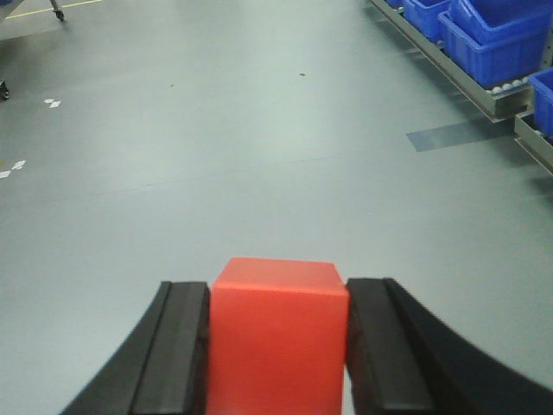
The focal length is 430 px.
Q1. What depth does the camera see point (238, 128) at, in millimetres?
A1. The depth is 1929 mm.

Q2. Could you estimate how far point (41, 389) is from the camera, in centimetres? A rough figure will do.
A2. The camera is 116 cm from point (41, 389).

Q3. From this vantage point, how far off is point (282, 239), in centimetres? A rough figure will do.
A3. Roughly 141 cm.

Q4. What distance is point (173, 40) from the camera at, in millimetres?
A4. Looks like 2814 mm.

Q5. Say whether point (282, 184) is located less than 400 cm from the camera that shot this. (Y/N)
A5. Y

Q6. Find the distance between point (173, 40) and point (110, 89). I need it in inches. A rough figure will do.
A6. It comes to 25 in.

